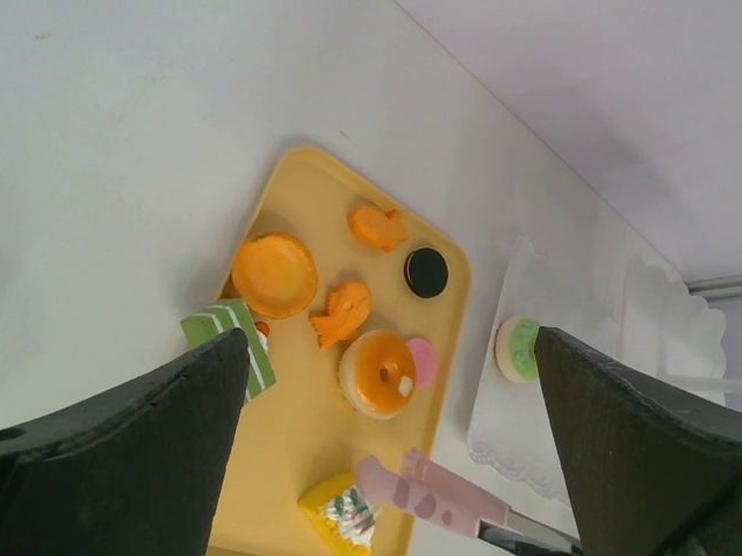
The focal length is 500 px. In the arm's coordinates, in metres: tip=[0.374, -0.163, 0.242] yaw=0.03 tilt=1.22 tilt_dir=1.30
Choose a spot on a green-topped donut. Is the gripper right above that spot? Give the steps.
Green-topped donut: at (519, 329)
Going straight down, the gripper lands at: (170, 371)
Offset right in the image ≈ 0.323 m
Offset up in the image ≈ 0.050 m
Image right, in the arm's axes = (cos(yaw), sin(yaw)) = (cos(0.03), sin(0.03)) = (1.000, 0.030)
Image up, in the arm's axes = (-sin(yaw), cos(yaw)) = (-0.030, 1.000)
Move = offset right × image right + offset up × image up = 0.323 × (1.000, 0.030) + 0.050 × (-0.030, 1.000) = (0.322, 0.060) m
New position = tip + move = (0.374, -0.163) + (0.322, 0.060) = (0.696, -0.103) m
Length of the move = √(0.322² + 0.060²) = 0.328 m
Lined up (within 0.02 m)? 0.328 ≥ 0.02, so no
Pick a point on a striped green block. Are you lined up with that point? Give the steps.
Striped green block: at (225, 315)
Going straight down, the gripper lands at: (170, 371)
Offset right in the image ≈ 0.019 m
Offset up in the image ≈ 0.033 m
Image right, in the arm's axes = (cos(yaw), sin(yaw)) = (cos(0.03), sin(0.03)) = (1.000, 0.030)
Image up, in the arm's axes = (-sin(yaw), cos(yaw)) = (-0.030, 1.000)
Move = offset right × image right + offset up × image up = 0.019 × (1.000, 0.030) + 0.033 × (-0.030, 1.000) = (0.018, 0.034) m
New position = tip + move = (0.374, -0.163) + (0.018, 0.034) = (0.392, -0.129) m
Length of the move = √(0.018² + 0.034²) = 0.038 m
Lined up (within 0.02 m)? 0.038 ≥ 0.02, so no
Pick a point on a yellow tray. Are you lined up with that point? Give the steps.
Yellow tray: at (303, 439)
Going straight down, the gripper lands at: (170, 371)
Offset right in the image ≈ 0.100 m
Offset up in the image ≈ -0.047 m
Image right, in the arm's axes = (cos(yaw), sin(yaw)) = (cos(0.03), sin(0.03)) = (1.000, 0.030)
Image up, in the arm's axes = (-sin(yaw), cos(yaw)) = (-0.030, 1.000)
Move = offset right × image right + offset up × image up = 0.100 × (1.000, 0.030) + (-0.047) × (-0.030, 1.000) = (0.101, -0.044) m
New position = tip + move = (0.374, -0.163) + (0.101, -0.044) = (0.475, -0.207) m
Length of the move = √(0.101² + (-0.044)²) = 0.110 m
Lined up (within 0.02 m)? 0.110 ≥ 0.02, so no
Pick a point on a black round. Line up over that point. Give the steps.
Black round: at (426, 272)
Going straight down, the gripper lands at: (170, 371)
Offset right in the image ≈ 0.215 m
Offset up in the image ≈ 0.097 m
Image right, in the arm's axes = (cos(yaw), sin(yaw)) = (cos(0.03), sin(0.03)) = (1.000, 0.030)
Image up, in the arm's axes = (-sin(yaw), cos(yaw)) = (-0.030, 1.000)
Move = offset right × image right + offset up × image up = 0.215 × (1.000, 0.030) + 0.097 × (-0.030, 1.000) = (0.212, 0.103) m
New position = tip + move = (0.374, -0.163) + (0.212, 0.103) = (0.586, -0.060) m
Length of the move = √(0.212² + 0.103²) = 0.236 m
Lined up before the move (within 0.02 m)? 0.236 ≥ 0.02, so no
